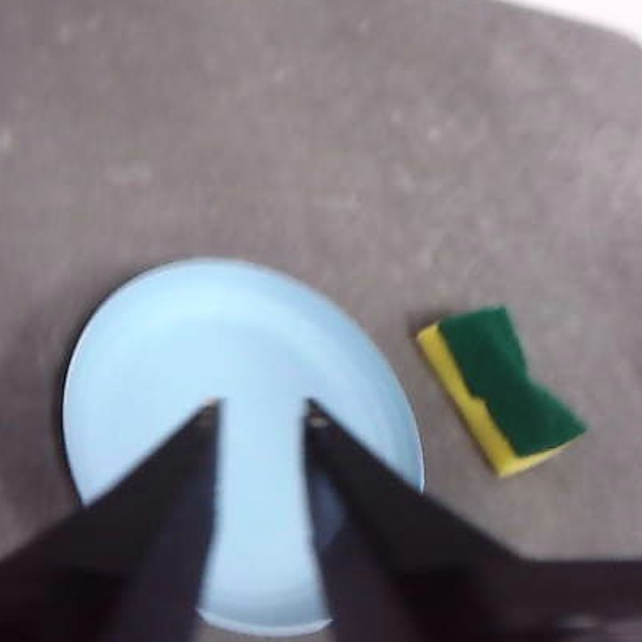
the sponge depth (from camera): 48.0 centimeters
remaining TCP advance to the plate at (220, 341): 27.2 centimeters
the sponge lateral displacement from the jaws: right by 16.1 centimeters
the plate left or right of hand: left
